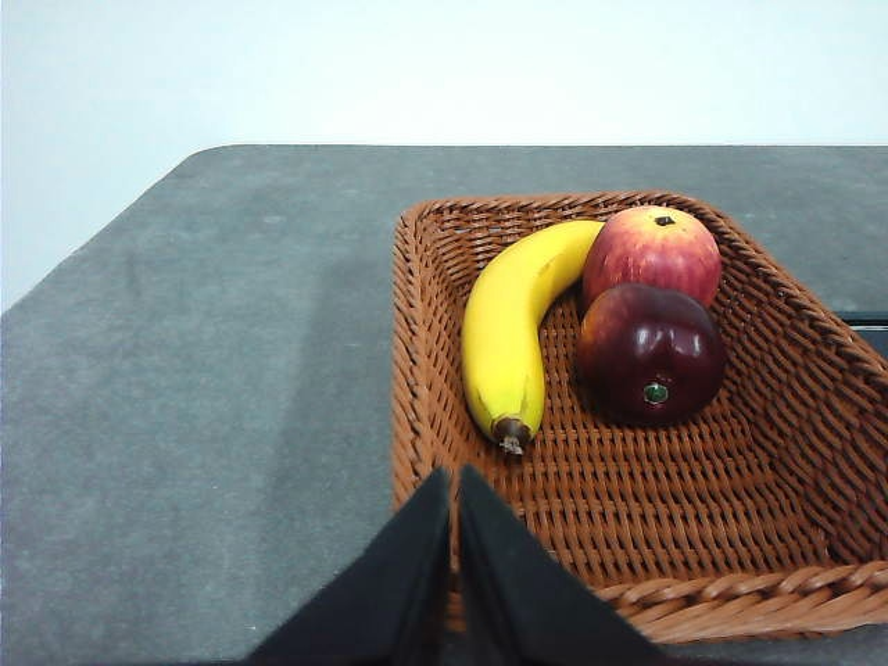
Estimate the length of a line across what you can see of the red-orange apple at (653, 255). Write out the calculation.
Physical size ≈ 6.6 cm
Opposite edges: (587, 255), (719, 255)
Apparent size = 719 - 587 = 132 px
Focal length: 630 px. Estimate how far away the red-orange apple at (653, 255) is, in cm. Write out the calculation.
Distance from the camera = focal length × physical size / apparent size = 630 × 6.6 / 132 = 31.5 cm
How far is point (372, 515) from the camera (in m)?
0.266
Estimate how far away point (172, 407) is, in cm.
32.5
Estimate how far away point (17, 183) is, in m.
0.699
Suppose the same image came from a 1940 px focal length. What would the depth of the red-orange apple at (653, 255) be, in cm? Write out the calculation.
Distance from the camera = focal length × physical size / apparent size = 1940 × 6.6 / 132 = 97.0 cm
